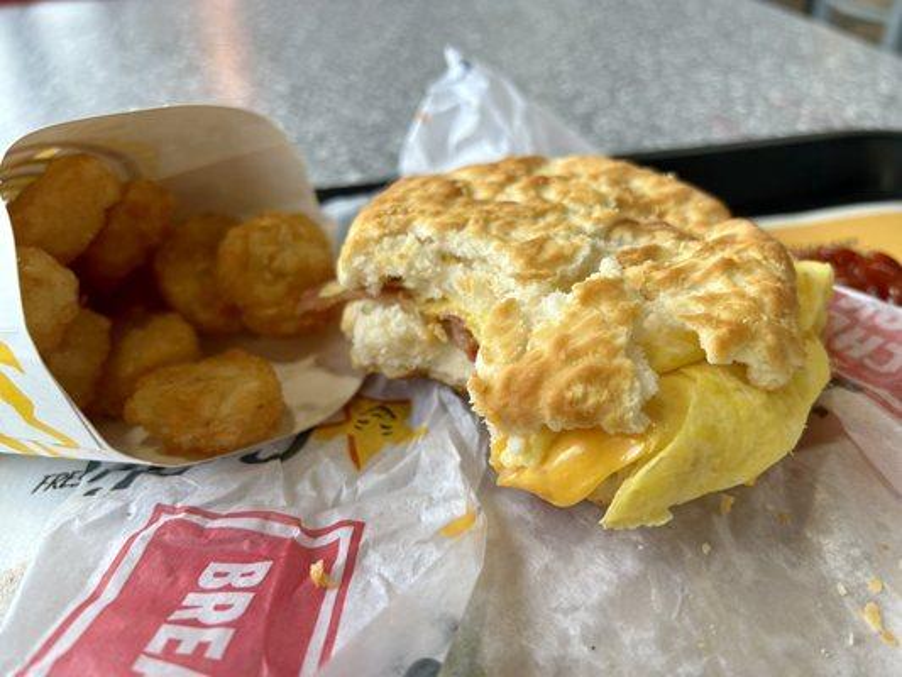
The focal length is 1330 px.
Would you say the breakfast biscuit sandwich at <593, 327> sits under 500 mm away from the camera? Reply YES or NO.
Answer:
YES
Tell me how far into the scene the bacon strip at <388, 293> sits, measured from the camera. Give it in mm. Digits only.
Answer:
272
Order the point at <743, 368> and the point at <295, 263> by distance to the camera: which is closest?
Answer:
point at <743, 368>
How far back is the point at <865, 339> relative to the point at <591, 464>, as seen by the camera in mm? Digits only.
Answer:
44
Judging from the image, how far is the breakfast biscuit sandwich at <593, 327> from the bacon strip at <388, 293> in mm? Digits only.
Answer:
53
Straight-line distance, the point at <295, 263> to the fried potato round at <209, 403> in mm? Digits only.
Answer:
44
